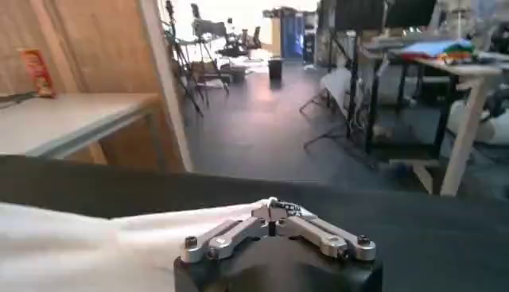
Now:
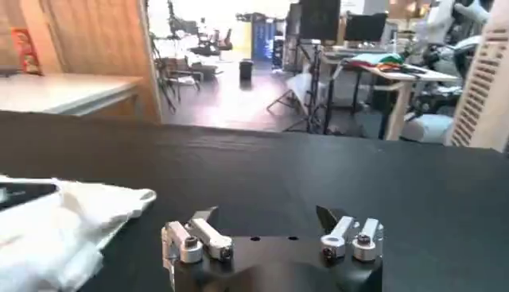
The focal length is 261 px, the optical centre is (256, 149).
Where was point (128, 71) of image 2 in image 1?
[144, 87]
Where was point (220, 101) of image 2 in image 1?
[250, 103]
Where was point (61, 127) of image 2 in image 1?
[33, 183]
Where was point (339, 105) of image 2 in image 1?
[383, 103]
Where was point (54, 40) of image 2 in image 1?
[68, 58]
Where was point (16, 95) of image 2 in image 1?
[12, 129]
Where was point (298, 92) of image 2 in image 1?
[335, 91]
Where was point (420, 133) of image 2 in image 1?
[489, 133]
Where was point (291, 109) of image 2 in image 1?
[327, 110]
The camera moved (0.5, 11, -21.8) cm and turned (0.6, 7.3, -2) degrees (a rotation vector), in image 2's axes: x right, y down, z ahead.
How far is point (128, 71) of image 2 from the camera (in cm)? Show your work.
Same point in image 1: (144, 87)
Lens distortion: small
With the camera's turn undone = (144, 87) rotated by (-0.6, -7.3, 2) degrees = (105, 81)
Shift in x = 105 - 128 = -23 px
Pixels from centre = 105 - 256 = -151 px
Depth = (focal length · move right - pixels from centre · move ahead) / shift = (261 · 0.5 - (-151) · (-21.8)) / (-23) = (130.5 - 3291.8) / (-23) = -3161.3 / (-23) = 137.4 cm
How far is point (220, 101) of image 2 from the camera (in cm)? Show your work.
Same point in image 1: (250, 103)
Lens distortion: small
With the camera's turn undone = (250, 103) rotated by (-0.6, -7.3, 2) degrees = (218, 105)
Shift in y = 105 - 101 = 4 px, too small to triangulate
Estimated depth ≈ 397.3 cm
